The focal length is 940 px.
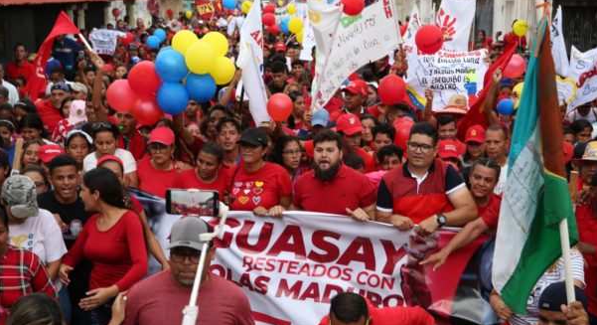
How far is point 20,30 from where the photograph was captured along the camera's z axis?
80.2ft

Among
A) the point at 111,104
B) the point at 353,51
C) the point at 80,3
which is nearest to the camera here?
the point at 111,104

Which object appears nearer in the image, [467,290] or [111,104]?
[467,290]

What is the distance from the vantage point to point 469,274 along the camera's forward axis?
5999 millimetres

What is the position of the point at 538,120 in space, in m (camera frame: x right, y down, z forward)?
(1.09, -0.19, 4.23)

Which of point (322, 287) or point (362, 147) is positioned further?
point (362, 147)

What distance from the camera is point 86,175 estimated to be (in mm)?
5685

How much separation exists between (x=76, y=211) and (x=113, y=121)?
2976mm

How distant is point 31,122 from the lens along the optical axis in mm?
8871

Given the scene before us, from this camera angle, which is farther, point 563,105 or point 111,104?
point 563,105

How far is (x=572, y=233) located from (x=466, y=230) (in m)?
1.68

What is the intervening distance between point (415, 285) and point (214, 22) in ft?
80.8

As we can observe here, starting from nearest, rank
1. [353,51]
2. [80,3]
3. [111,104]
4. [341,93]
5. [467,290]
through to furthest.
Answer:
1. [467,290]
2. [111,104]
3. [353,51]
4. [341,93]
5. [80,3]

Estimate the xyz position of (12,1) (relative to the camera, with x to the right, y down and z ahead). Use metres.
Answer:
(-5.78, -3.25, 19.05)

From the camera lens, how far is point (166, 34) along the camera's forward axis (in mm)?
28646

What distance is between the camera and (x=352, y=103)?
10410 mm

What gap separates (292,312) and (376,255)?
2.22 ft

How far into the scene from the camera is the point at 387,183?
6.33m

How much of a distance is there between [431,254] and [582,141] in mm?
3769

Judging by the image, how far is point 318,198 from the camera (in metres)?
6.54

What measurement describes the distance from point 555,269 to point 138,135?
4521 millimetres

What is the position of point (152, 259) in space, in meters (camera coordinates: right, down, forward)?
(-0.97, 0.65, 6.27)

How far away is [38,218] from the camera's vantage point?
18.5 feet
